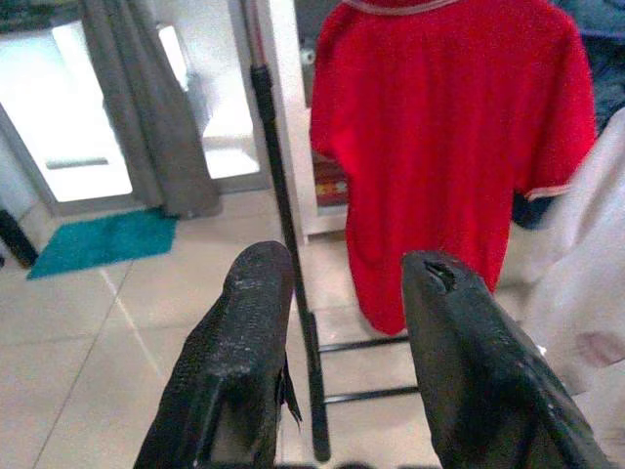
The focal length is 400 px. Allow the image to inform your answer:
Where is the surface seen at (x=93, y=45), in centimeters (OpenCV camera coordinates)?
(-62.2, -54.7, 111.5)

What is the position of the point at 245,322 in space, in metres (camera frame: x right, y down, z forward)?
(-0.011, 0.014, 0.065)

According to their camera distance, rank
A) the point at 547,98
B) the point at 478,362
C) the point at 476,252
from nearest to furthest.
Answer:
the point at 478,362
the point at 547,98
the point at 476,252

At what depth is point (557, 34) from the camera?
1.349 ft

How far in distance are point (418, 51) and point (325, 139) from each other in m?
0.23

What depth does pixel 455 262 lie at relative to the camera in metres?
0.09

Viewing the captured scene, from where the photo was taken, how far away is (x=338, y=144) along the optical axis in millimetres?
665

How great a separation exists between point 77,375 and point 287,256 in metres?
1.19

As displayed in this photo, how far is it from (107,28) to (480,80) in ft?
3.50

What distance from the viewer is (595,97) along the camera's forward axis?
0.49 m

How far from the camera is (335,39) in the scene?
56.1cm

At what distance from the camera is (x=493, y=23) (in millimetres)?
434

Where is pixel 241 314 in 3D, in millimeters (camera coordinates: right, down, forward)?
(-12, 13, 67)

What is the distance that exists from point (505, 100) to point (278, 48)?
68.6 cm

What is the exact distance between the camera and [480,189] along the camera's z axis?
0.55m

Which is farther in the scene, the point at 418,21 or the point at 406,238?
the point at 406,238

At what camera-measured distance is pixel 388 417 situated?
2.736ft

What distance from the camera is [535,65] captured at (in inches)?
17.08

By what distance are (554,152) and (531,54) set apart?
117 mm

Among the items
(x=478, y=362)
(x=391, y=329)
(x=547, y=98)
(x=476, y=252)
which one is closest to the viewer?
(x=478, y=362)

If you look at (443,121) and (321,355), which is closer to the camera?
(443,121)

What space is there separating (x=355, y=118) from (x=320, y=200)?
0.71 meters

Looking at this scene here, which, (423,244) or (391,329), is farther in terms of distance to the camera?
(391,329)
